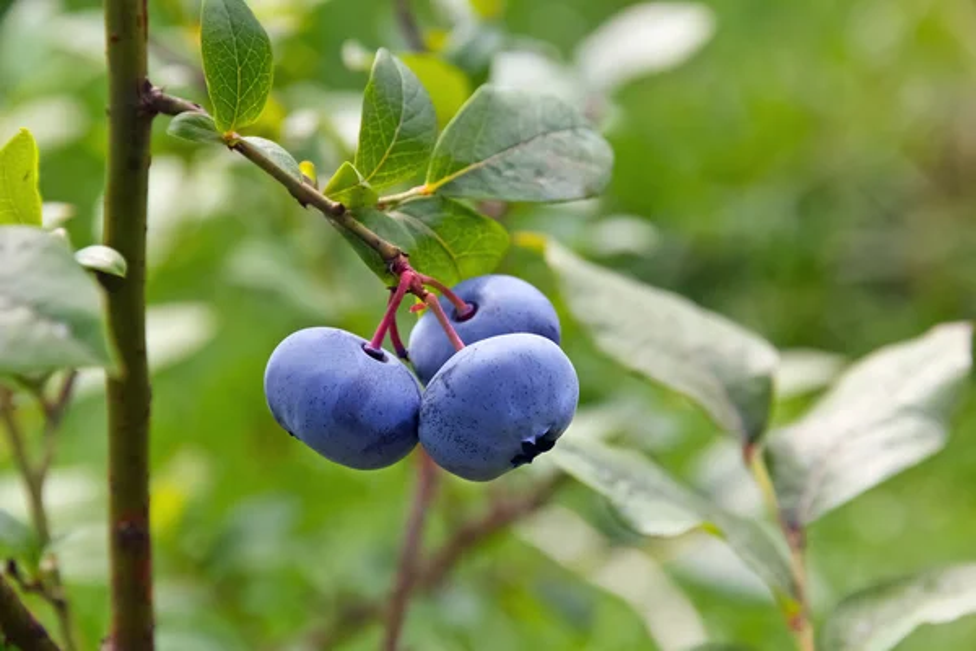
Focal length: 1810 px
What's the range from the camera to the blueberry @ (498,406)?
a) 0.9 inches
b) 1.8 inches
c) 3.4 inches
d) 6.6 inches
d
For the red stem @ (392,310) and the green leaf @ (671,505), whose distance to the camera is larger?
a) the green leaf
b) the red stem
a
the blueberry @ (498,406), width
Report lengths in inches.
0.6 inches.
